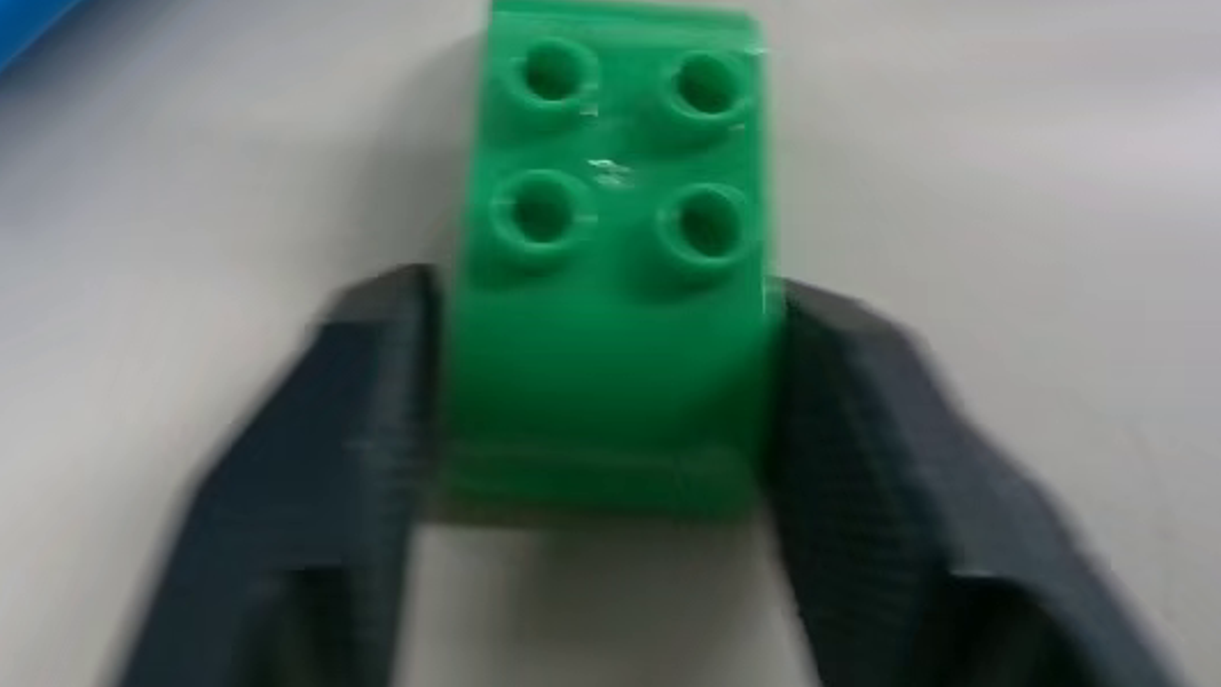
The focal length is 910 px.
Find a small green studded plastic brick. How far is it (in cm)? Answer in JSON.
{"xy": [612, 308], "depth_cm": 8.7}
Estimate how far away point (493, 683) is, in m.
0.089
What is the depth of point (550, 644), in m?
0.089
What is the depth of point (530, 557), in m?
0.091
